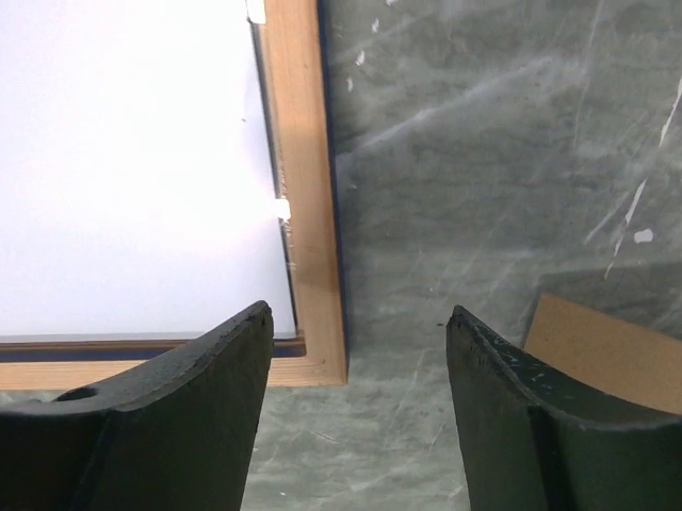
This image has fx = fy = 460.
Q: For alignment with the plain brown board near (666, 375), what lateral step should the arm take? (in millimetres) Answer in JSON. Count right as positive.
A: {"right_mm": 106}
